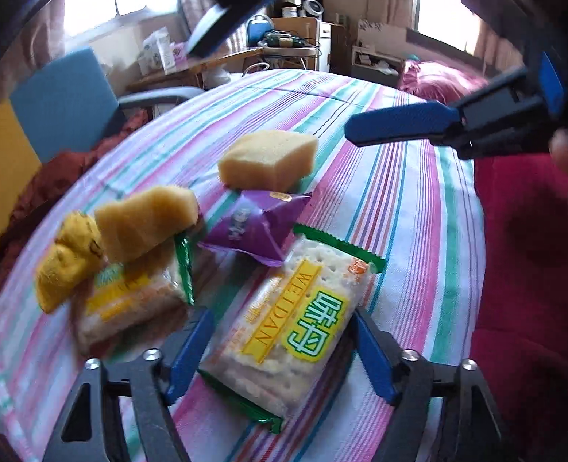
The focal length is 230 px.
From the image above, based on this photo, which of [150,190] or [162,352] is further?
[150,190]

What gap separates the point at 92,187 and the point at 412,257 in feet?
1.237

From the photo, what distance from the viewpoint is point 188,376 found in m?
0.069

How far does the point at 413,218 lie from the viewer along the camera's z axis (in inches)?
6.48

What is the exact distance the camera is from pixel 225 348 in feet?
0.318

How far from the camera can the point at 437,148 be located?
0.241m

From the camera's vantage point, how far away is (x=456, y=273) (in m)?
0.131

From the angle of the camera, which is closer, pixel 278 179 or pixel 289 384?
pixel 289 384

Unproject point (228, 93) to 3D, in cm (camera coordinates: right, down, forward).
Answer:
(-11.0, -28.1, 38.3)

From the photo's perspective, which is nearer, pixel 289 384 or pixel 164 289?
pixel 289 384

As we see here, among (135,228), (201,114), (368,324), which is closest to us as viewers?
(368,324)

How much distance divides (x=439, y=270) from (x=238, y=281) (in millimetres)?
144

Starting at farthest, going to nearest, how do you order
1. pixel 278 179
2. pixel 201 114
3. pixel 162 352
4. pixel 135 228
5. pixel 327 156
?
pixel 201 114
pixel 327 156
pixel 278 179
pixel 135 228
pixel 162 352

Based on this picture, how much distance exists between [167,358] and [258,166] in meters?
0.133

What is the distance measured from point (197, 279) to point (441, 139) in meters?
0.163

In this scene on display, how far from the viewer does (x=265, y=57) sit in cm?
125.7

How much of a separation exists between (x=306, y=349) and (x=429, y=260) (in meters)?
0.113

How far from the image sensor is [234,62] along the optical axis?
0.883 meters

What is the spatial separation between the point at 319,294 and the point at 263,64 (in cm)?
102.0

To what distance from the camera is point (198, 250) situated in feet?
0.508

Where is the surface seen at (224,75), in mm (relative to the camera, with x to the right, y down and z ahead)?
(-258, -694, 794)

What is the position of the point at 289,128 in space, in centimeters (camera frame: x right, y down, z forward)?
(0.7, -13.0, 26.3)

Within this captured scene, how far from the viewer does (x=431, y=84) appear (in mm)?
547
